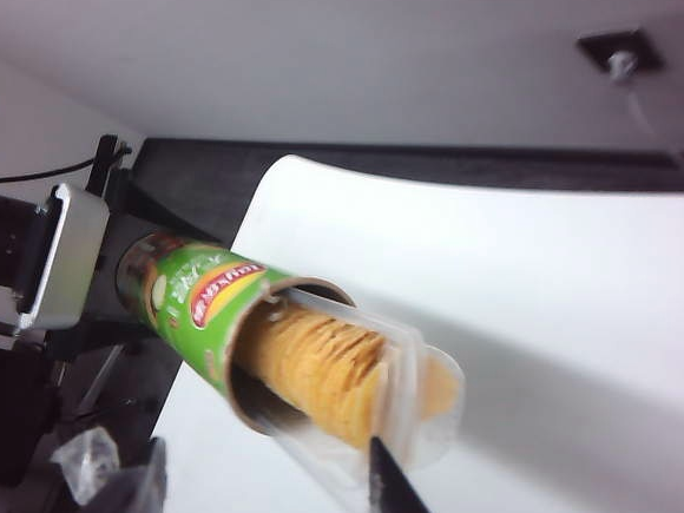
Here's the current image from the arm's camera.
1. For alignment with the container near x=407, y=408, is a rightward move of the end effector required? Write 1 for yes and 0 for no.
1
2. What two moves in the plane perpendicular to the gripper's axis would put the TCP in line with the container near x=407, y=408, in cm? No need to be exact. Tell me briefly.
Shift 4 cm right and 6 cm down.
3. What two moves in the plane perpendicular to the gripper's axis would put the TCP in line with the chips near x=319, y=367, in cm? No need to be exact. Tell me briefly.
The gripper should go 1 cm right and 7 cm down.
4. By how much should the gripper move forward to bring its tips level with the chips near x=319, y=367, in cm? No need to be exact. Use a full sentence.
The approach-axis offset between the TCP and the chips near x=319, y=367 is 8 cm.
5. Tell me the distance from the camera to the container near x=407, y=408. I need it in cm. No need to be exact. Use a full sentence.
The z-distance from the camera to the container near x=407, y=408 is 18 cm.
